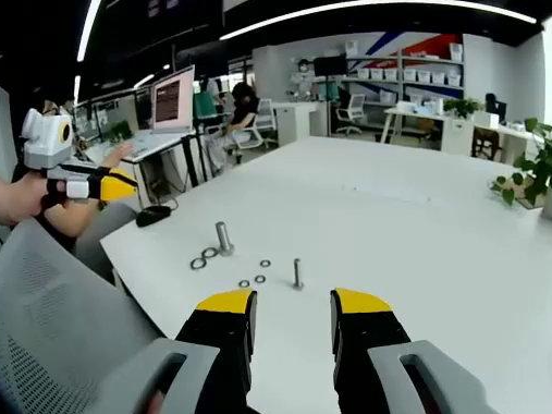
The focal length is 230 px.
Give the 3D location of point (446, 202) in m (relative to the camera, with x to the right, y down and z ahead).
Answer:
(0.473, -0.004, 0.510)

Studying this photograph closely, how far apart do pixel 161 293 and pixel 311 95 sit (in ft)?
15.17

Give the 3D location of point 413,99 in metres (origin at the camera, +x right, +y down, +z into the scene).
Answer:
(2.978, -2.285, 3.940)

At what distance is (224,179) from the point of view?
0.82 meters

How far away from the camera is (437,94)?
3523 millimetres

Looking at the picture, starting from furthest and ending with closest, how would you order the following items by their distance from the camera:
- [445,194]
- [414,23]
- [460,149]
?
[414,23], [460,149], [445,194]

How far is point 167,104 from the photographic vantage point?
0.81 meters

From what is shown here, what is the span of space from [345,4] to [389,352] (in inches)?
185.23

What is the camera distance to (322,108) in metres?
3.76

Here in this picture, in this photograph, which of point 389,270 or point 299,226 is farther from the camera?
point 299,226

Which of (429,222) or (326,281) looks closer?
(326,281)

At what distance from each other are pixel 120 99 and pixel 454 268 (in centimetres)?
620.2

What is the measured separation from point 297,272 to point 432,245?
285 mm

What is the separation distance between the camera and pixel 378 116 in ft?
14.97

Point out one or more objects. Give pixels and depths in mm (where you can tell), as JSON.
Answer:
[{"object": "grey mesh chair", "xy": [48, 321]}, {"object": "white table", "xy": [408, 212], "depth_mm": 496}, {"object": "thin threaded stud", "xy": [296, 274], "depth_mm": 337}, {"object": "thicker bolt", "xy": [225, 238], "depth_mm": 431}, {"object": "black mouse", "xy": [151, 214], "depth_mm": 577}]

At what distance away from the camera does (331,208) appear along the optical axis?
1.842ft

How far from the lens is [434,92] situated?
11.606 feet

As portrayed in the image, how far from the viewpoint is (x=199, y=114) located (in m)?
1.97
